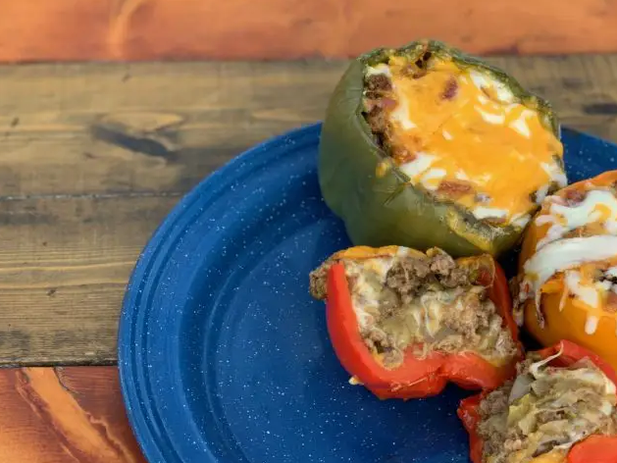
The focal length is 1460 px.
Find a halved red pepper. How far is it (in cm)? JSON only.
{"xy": [581, 461], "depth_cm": 51.9}
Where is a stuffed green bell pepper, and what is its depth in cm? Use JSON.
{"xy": [437, 151], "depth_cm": 57.4}
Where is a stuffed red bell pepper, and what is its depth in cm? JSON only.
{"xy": [550, 441], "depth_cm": 52.5}
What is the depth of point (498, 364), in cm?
56.0
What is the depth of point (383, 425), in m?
0.565
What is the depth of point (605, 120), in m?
0.679
